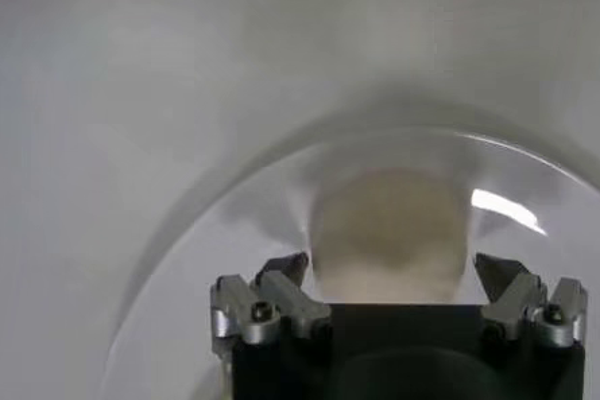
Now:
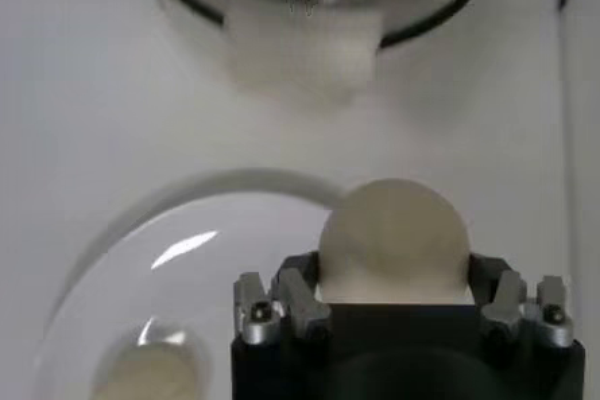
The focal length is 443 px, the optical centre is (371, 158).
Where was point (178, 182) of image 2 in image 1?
[294, 108]
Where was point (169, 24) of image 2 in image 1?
out of view
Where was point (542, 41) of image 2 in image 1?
out of view
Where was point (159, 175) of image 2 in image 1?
[264, 99]
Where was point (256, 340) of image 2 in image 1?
on the gripper
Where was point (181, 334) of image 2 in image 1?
hidden
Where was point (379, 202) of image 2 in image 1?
moved
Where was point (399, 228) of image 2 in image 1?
moved
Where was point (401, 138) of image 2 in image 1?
out of view
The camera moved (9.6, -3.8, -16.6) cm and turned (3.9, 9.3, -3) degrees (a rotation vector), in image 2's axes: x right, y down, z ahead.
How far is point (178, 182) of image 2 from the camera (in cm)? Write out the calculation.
Same point in image 1: (294, 108)
Lens distortion: small
With the camera's turn undone = (294, 108) rotated by (-3.9, -9.3, 3) degrees = (220, 131)
Disparity in y = 131 - 182 = -51 px
Pixels from centre = 131 - 158 = -27 px
Depth = (focal length · move down - pixels from centre · move ahead) / disparity = (443 · (-3.8) - (-27) · (-16.6)) / (-51) = (-1683.4 - 448.2) / (-51) = -2131.6 / (-51) = 41.8 cm
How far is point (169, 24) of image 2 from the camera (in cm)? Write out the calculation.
Same point in image 1: out of view, so can't triangulate
Depth by eye ≈ 43.4 cm
